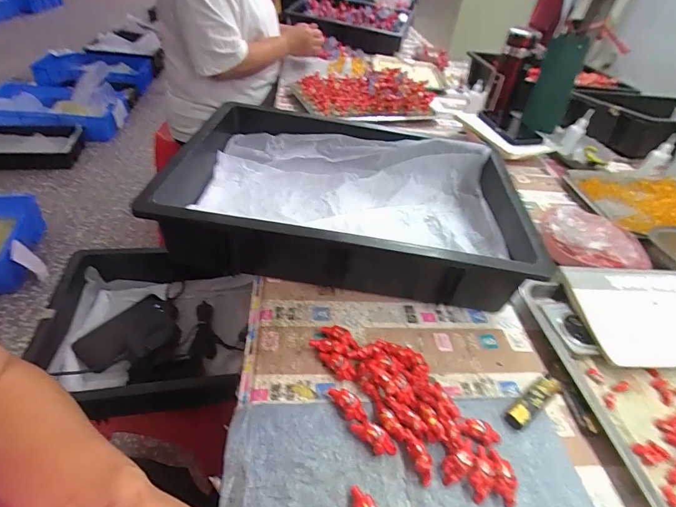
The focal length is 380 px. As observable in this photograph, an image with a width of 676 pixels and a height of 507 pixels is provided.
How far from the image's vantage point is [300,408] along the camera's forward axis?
1.125 feet

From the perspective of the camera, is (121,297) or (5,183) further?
(5,183)

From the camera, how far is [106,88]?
2.38 meters

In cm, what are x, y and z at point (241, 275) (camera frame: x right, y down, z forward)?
(-19.3, 4.4, 75.1)

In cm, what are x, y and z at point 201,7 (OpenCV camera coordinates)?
(-34.7, -62.4, 96.3)

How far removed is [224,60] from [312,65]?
0.39m

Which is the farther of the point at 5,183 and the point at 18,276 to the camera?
the point at 5,183

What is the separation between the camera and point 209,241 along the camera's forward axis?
411mm

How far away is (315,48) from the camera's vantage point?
122.8 centimetres

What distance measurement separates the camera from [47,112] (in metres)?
2.15

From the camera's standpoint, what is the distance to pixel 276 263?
43.2 cm

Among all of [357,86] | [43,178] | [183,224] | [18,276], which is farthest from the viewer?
[43,178]

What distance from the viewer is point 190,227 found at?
1.286ft

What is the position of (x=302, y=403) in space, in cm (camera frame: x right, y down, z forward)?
(-3.2, 13.9, 34.8)

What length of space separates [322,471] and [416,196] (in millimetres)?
434

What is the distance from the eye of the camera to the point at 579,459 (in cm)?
33.9

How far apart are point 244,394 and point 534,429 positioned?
0.904 ft

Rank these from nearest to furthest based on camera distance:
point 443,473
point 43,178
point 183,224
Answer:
point 443,473
point 183,224
point 43,178

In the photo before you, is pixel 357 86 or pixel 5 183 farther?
pixel 5 183

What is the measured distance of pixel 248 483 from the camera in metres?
0.29

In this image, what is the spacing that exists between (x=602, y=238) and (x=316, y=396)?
41.4 cm

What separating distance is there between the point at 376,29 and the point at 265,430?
4.922 feet

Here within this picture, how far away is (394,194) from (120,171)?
5.688ft
